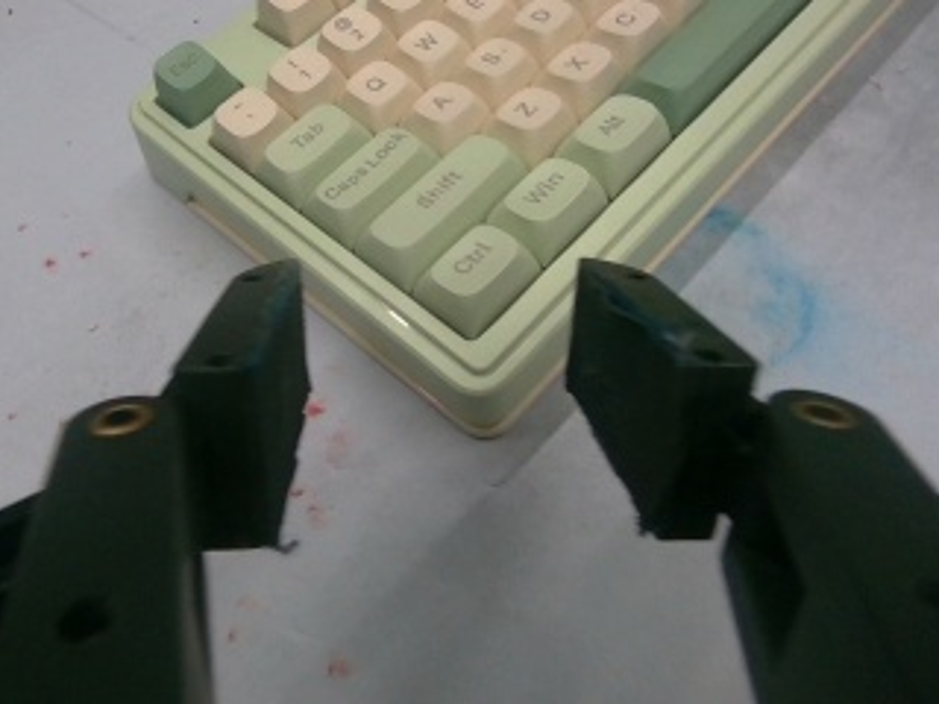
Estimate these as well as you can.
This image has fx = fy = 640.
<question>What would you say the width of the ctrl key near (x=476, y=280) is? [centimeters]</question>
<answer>Something like 2.2 cm.</answer>
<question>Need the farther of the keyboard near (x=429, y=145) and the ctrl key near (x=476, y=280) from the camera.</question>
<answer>Probably the keyboard.</answer>
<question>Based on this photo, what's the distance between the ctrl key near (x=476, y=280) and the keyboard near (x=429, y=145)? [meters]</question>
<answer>Roughly 0.044 m in a straight line.</answer>
